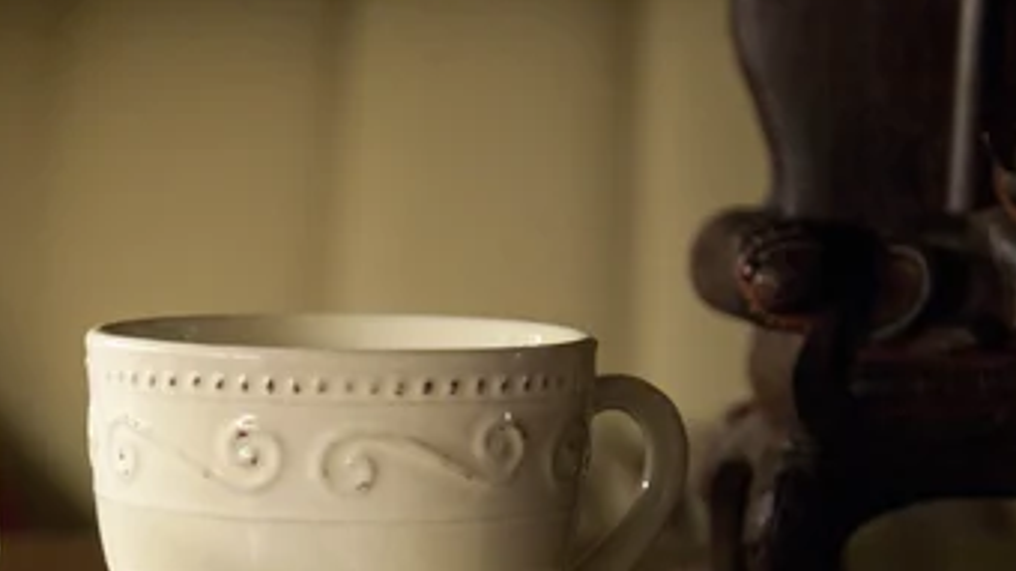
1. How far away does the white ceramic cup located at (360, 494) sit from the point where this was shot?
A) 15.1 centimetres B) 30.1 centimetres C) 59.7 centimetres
C
